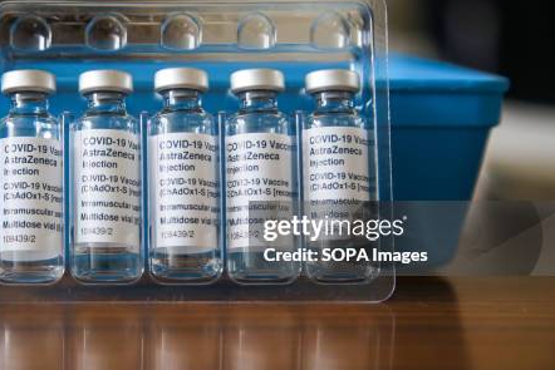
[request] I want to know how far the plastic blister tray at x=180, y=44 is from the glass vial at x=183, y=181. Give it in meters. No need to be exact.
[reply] About 0.05 m.
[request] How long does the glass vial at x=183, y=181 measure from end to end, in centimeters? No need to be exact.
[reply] close to 5 cm
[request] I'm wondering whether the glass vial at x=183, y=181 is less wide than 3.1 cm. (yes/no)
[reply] Yes.
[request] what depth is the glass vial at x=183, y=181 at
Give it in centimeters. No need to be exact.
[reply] Somewhere near 30 cm.
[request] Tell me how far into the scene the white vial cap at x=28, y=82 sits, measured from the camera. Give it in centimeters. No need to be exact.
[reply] Maybe 31 cm.
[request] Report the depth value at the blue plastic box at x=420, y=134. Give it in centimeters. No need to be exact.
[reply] I'd say 33 cm.
